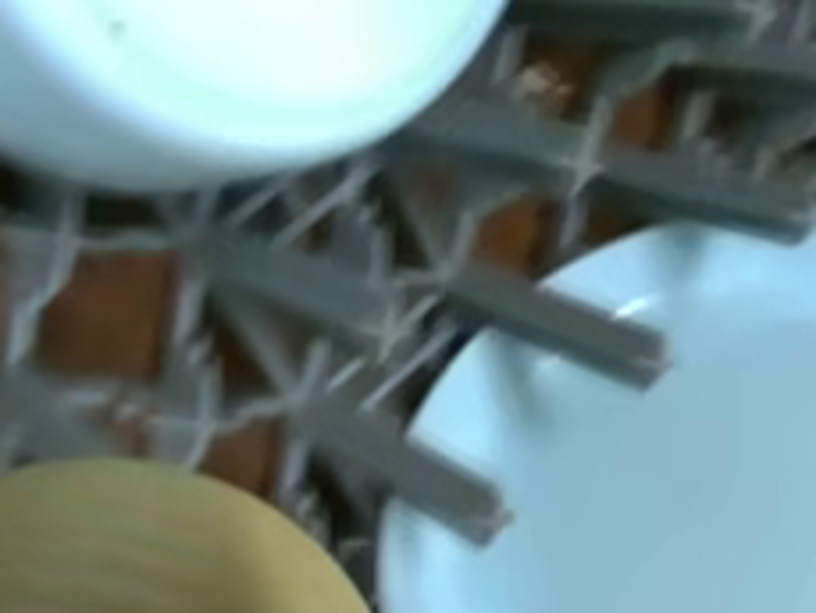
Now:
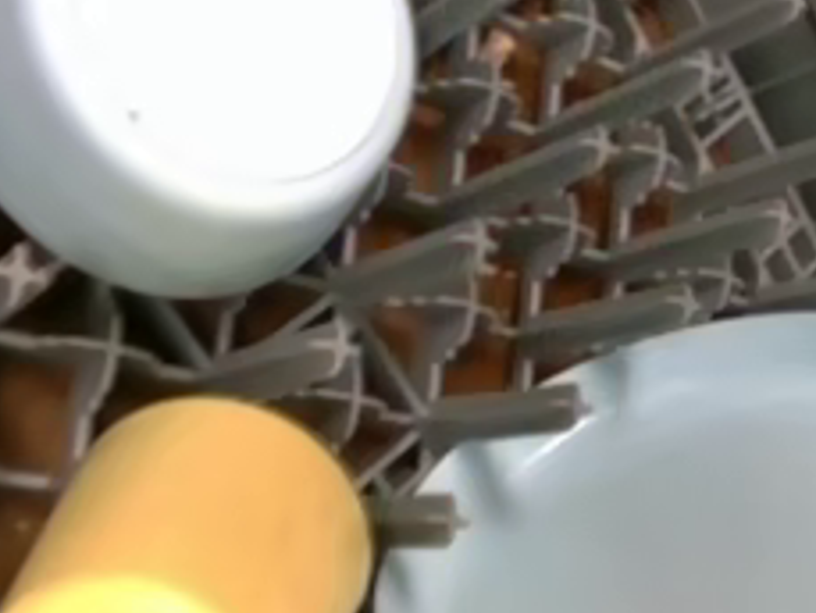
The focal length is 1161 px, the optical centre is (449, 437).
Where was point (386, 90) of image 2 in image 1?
out of view
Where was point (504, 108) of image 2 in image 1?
out of view
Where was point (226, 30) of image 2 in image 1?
out of view
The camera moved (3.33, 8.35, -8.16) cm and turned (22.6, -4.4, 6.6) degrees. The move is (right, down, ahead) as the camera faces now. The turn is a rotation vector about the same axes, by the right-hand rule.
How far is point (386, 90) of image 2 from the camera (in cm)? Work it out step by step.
Match in image 1: out of view, so can't triangulate
Depth by eye ≈ 28.3 cm
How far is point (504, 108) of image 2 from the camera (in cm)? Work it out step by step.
Match in image 1: out of view, so can't triangulate
Depth by eye ≈ 40.0 cm
